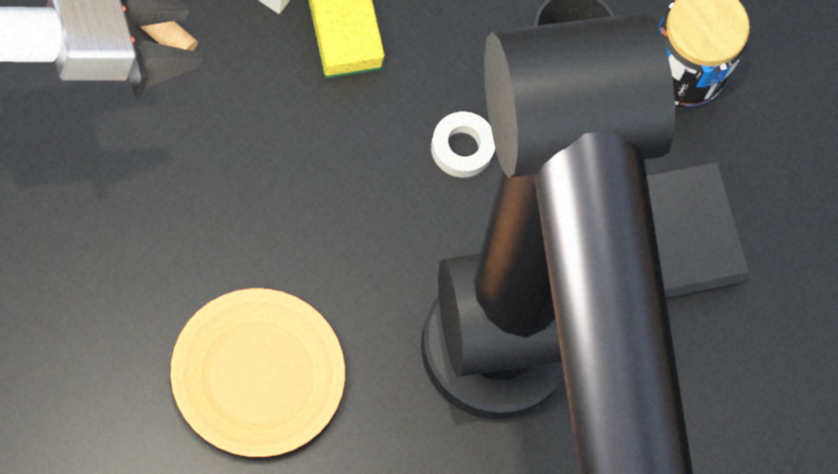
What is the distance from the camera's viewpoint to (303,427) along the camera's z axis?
6.651 ft

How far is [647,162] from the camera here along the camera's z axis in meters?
2.157

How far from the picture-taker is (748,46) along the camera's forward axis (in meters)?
2.205

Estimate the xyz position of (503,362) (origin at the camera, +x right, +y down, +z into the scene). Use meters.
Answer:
(0.072, 0.108, 1.933)

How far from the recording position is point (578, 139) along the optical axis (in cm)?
156.6

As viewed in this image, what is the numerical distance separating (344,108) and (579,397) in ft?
2.121

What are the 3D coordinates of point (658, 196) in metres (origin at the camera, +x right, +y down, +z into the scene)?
(0.224, -0.038, 2.113)

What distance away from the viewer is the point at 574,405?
1.577 m

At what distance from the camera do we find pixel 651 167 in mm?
2155

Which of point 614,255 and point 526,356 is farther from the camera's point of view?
point 526,356

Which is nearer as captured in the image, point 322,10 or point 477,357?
point 477,357

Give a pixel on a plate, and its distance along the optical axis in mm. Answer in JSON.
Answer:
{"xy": [257, 372], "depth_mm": 2050}

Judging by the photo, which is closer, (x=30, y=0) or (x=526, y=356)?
(x=526, y=356)

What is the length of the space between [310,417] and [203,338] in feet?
0.399

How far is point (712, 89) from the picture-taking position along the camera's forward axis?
2.140m

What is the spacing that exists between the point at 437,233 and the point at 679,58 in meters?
0.277

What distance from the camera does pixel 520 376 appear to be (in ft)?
6.698

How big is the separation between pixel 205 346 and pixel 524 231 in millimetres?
428
